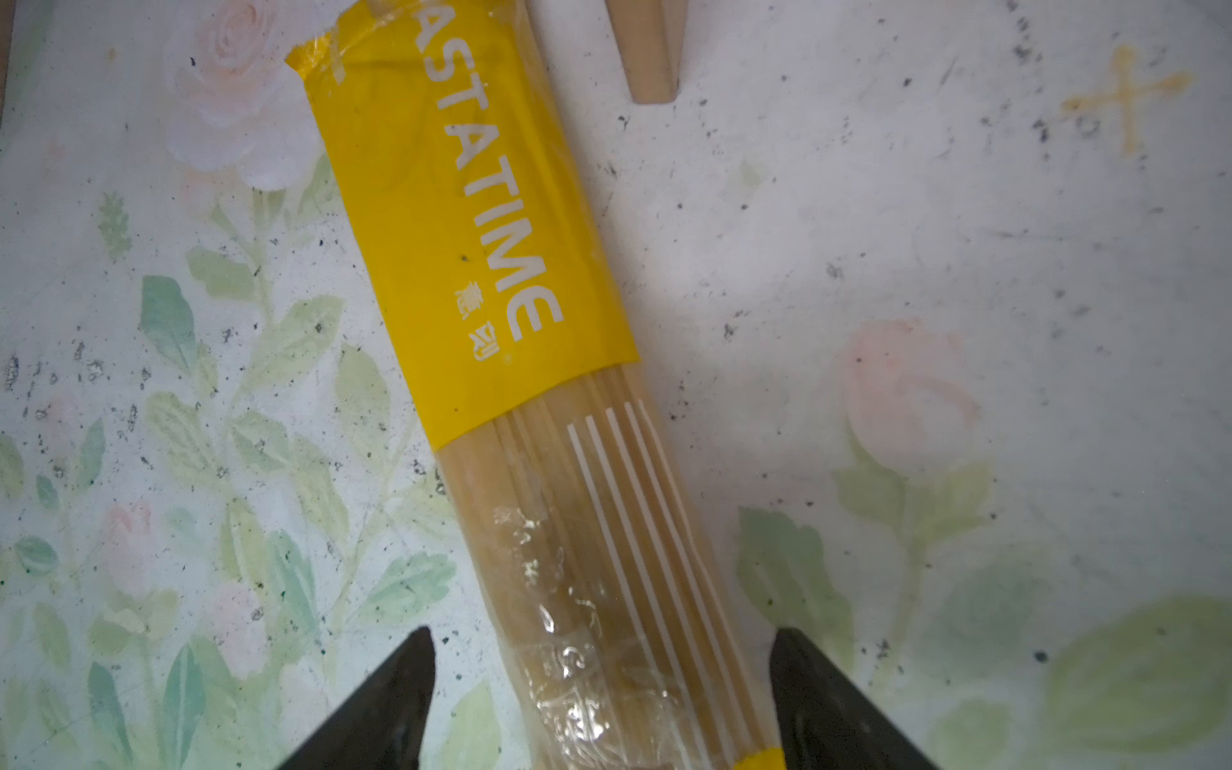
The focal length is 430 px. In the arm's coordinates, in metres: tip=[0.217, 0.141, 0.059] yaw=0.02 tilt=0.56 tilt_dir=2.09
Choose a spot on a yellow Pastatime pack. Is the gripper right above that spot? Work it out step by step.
Yellow Pastatime pack: at (425, 81)
Where the gripper would land: (618, 619)
Gap right in the picture ≈ -0.064 m
Gap up in the picture ≈ 0.148 m
Picture right, in the arm's axes = (cos(yaw), sin(yaw)) = (cos(0.02), sin(0.02)) = (1.000, 0.020)
Picture up, in the arm's axes = (-sin(yaw), cos(yaw)) = (-0.020, 1.000)
Move = gap right * picture right + gap up * picture up = -0.064 * (1.000, 0.020) + 0.148 * (-0.020, 1.000) = (-0.067, 0.147) m
Goal = tip + move = (0.217, 0.141) + (-0.067, 0.147) = (0.150, 0.288) m
Distance to move = sqrt((-0.067)^2 + 0.147^2) = 0.162 m
Lined up (within 0.02 m)? 0.162 >= 0.02, so no
